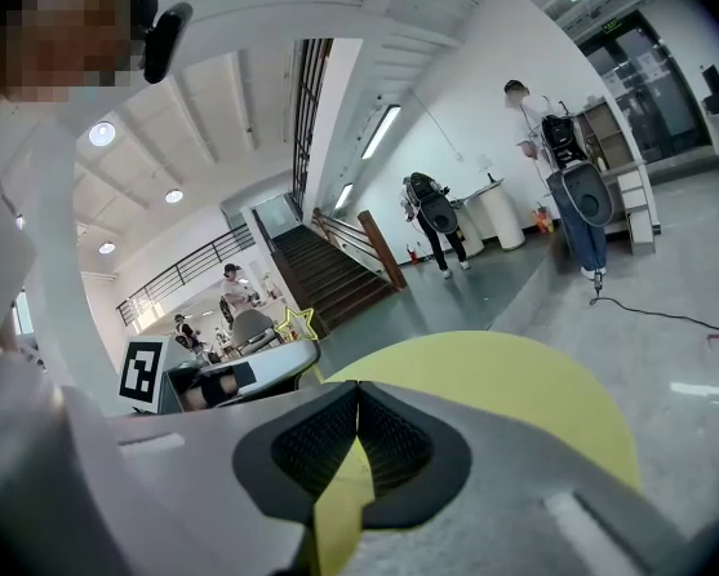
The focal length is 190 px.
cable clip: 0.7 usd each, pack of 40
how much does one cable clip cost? 0.7 usd
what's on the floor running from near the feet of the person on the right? a black cable
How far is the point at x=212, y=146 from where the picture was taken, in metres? 4.56 meters
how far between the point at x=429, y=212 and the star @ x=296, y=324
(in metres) 2.11 meters
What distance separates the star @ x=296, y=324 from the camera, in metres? 2.49 meters
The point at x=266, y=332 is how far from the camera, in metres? 2.04 meters
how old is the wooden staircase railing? can't tell its age from the photo.
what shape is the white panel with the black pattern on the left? square
